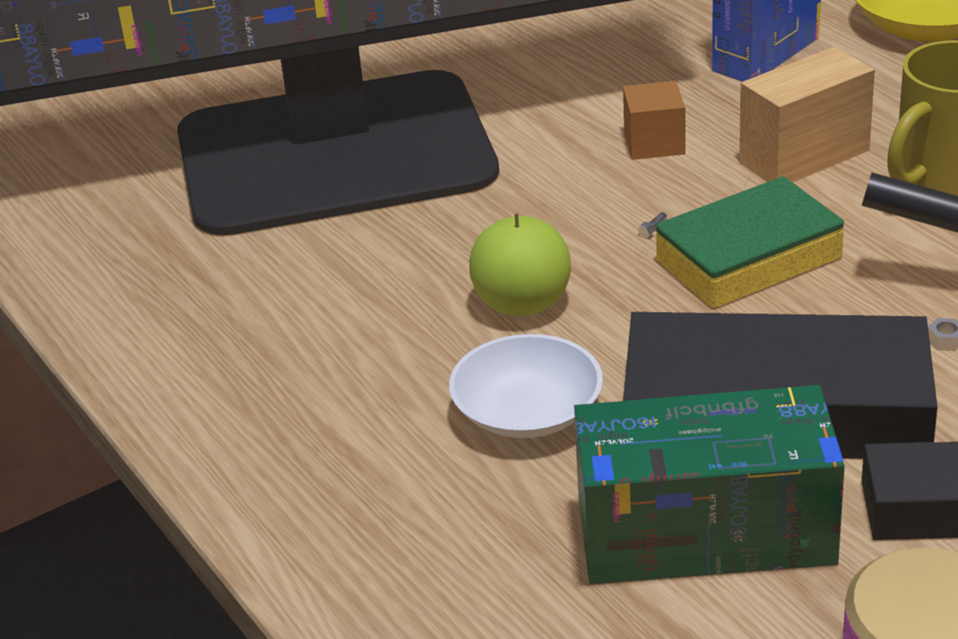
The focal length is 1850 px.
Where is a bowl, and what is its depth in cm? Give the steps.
Position in the image: (525, 384)
Endpoints: (449, 386), (601, 386)
Apparent size = 601 − 449 = 152 px
Physical size ≈ 9.0 cm
Distance = focal length × physical size ÷ apparent size = 1850 × 9.0 ÷ 152 = 109.5 cm
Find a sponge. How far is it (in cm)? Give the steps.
Position in the image: (749, 241)
Endpoints: (669, 271), (831, 211)
Apparent size = √((831 − 669)² + (271 − 211)²) = 173 px
Physical size ≈ 11.2 cm
Distance = focal length × physical size ÷ apparent size = 1850 × 11.2 ÷ 173 = 119.8 cm
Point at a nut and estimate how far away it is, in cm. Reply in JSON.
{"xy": [944, 334], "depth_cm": 111.8}
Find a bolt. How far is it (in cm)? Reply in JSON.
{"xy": [650, 226], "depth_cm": 123.7}
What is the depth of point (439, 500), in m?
1.045
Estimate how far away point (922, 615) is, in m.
0.901
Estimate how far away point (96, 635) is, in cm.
183.6
